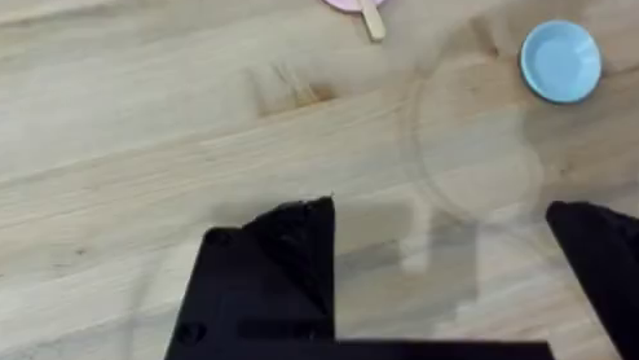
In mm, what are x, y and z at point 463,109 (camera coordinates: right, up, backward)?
(136, 67, -439)

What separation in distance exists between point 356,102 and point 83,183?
25.0cm

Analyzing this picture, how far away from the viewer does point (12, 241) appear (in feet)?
1.333

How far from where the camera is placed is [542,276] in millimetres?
427

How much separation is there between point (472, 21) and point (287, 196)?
9.60 inches

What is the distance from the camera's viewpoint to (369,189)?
16.82 inches

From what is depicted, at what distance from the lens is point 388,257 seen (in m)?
0.422

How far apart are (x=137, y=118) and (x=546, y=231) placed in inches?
15.18

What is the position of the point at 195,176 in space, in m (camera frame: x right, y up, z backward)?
(-0.109, 0.003, -0.420)

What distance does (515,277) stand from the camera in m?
0.426

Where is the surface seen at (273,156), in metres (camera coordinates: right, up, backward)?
(-0.041, 0.022, -0.425)

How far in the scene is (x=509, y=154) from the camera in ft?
1.435

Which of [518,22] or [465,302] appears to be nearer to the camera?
[465,302]

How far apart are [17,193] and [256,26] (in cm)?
25.2

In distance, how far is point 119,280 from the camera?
407 mm

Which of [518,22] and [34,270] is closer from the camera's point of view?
[34,270]

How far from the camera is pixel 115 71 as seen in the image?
42.5 cm

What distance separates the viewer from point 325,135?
0.430 meters

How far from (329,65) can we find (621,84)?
0.943 ft

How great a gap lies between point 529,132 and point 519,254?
115 mm
